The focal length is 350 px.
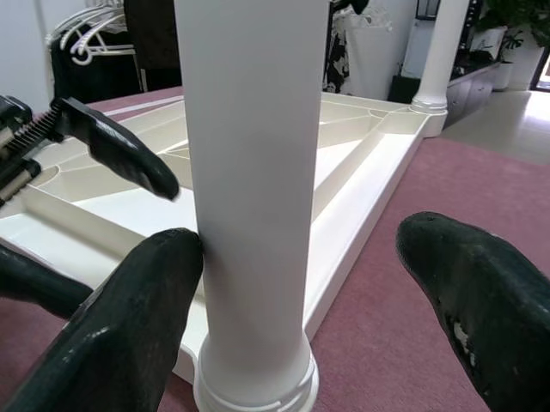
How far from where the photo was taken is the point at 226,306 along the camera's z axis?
0.100m

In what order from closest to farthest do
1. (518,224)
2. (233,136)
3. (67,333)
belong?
(67,333) < (233,136) < (518,224)

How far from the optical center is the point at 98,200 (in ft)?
1.030

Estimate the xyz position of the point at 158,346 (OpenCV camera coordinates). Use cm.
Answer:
(-2.3, 2.8, 6.8)

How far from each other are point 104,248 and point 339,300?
0.165 metres

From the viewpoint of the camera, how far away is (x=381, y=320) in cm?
20.6

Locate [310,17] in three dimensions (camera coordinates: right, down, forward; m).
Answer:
(0.007, -0.038, 0.072)

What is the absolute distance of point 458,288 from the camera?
0.076 metres

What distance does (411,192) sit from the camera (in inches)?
14.78

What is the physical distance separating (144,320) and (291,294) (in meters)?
0.049

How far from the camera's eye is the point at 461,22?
0.500 metres

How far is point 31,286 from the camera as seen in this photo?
0.136 m

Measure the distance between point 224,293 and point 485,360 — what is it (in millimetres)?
64

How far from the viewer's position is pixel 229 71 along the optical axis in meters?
0.075

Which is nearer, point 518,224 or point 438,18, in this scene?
point 518,224

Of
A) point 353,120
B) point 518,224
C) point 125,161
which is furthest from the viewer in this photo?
point 353,120

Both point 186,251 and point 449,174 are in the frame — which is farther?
point 449,174

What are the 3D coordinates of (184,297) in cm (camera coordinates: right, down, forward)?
(-2.1, 2.2, 8.1)

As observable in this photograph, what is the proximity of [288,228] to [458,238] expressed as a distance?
40 mm

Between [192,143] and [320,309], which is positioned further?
[320,309]

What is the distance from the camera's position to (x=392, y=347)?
0.189m

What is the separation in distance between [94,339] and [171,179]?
0.401ft

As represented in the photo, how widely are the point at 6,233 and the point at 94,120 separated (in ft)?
0.490
